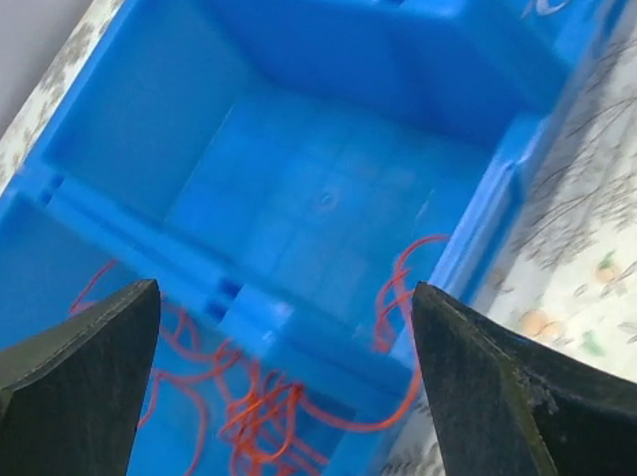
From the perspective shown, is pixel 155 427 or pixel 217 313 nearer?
pixel 217 313

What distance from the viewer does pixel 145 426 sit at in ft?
1.103

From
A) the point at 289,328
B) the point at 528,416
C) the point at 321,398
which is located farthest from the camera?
the point at 321,398

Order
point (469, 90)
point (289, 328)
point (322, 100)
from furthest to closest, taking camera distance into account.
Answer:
1. point (322, 100)
2. point (469, 90)
3. point (289, 328)

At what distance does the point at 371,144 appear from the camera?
33.8 cm

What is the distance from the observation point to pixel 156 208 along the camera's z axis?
0.375 meters

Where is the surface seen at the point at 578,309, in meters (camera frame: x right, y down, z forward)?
(0.125, 0.035, 0.265)

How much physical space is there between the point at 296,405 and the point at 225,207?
144 mm

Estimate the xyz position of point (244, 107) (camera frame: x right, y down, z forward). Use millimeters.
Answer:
(-55, -96, 391)

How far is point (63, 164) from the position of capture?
308 mm

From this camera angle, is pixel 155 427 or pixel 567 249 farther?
pixel 155 427

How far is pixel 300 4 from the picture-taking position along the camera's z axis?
0.878ft

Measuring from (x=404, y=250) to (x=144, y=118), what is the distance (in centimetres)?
18.5

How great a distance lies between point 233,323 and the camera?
0.680ft

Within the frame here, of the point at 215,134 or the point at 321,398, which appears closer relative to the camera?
the point at 321,398

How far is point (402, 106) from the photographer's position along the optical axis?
1.039 feet

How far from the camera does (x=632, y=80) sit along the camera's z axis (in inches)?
11.44

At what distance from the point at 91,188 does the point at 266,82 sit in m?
0.169

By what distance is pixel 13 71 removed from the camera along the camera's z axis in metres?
0.505

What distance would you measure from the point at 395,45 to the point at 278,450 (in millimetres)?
221

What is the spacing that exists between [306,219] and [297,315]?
144 millimetres

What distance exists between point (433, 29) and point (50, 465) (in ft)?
0.698

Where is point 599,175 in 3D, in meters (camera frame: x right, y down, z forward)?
(0.144, -0.032, 0.282)
